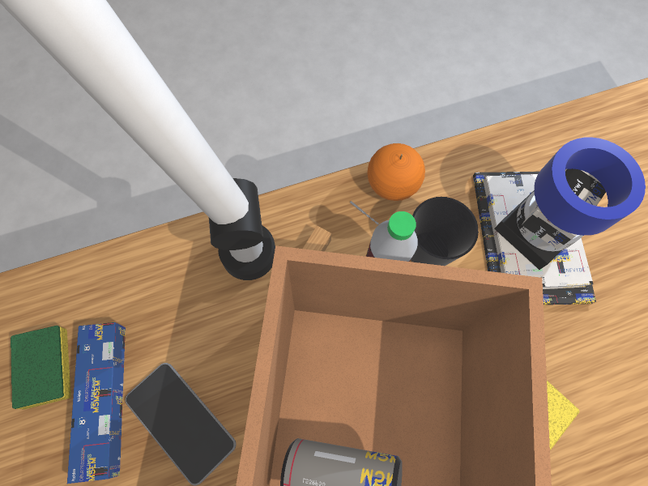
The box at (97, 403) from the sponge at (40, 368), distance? 0.095 metres
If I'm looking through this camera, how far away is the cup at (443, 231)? 0.697 metres
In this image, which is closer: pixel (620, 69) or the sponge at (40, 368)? the sponge at (40, 368)
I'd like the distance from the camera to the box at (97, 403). 0.586 metres
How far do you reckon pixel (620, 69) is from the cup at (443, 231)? 1.476 metres
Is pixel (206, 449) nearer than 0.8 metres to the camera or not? yes
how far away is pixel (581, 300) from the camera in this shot 0.675 metres
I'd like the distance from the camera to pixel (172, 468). 0.596 metres
